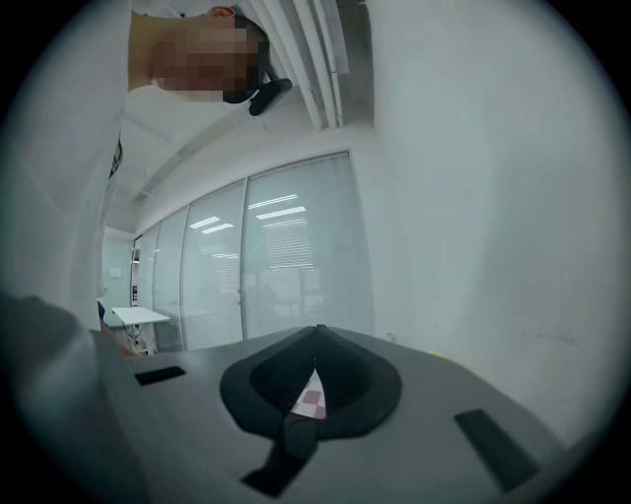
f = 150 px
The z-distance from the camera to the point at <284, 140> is 1347 mm.
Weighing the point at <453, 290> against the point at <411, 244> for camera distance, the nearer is the point at <453, 290>.
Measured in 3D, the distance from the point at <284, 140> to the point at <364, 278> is 1573 mm.
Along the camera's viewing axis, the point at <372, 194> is 1057 mm out.
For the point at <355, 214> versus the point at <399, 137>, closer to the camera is the point at <399, 137>.
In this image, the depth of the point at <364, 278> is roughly 1015 mm.
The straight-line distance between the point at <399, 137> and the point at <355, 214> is 601 mm.
